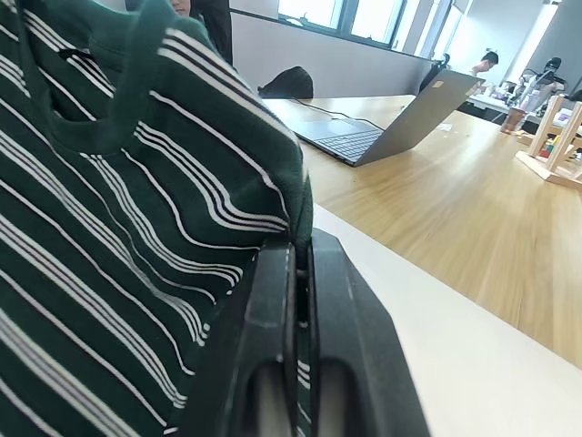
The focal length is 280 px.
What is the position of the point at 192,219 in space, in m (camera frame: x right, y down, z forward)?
(-0.039, -0.005, 0.108)

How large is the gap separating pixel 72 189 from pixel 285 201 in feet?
0.42

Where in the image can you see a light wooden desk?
(473, 218)

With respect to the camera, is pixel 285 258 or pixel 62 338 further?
pixel 62 338

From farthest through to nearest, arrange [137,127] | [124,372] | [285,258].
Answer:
[124,372] → [137,127] → [285,258]

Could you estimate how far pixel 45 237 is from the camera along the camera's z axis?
0.15 metres

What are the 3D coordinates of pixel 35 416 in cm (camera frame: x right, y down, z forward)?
(-12.9, 9.2, 13.5)

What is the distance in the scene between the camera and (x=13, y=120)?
14.3 centimetres

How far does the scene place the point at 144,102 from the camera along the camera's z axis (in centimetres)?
10.3

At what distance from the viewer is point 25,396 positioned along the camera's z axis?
13.5 cm

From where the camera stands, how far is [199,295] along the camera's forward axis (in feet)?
0.43

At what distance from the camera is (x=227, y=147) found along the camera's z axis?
9.6 cm

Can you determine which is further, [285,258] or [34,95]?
[34,95]

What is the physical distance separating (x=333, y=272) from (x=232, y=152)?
5.5 cm

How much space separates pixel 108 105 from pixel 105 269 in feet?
0.28

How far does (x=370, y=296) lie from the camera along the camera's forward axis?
6.6 centimetres

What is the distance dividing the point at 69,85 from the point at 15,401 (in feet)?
0.52

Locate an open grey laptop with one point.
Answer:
(391, 127)

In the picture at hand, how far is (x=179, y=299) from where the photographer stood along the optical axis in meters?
0.14
